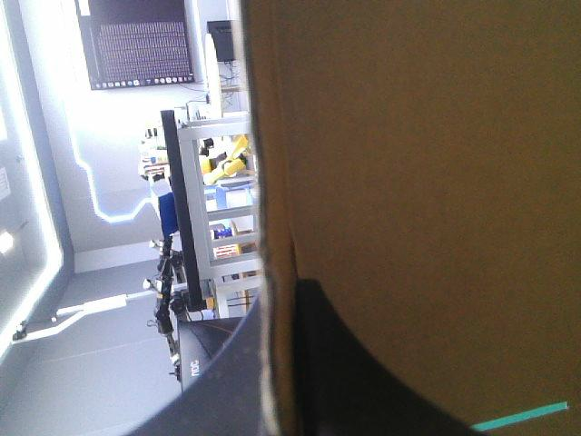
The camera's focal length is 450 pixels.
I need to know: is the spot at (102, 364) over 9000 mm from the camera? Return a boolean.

False

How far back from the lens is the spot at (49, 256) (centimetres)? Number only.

487.8

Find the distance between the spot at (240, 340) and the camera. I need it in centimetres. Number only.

8.6

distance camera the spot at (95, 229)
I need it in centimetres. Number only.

521.3

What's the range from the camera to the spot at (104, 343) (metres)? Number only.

4.170

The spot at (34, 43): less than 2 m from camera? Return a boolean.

False

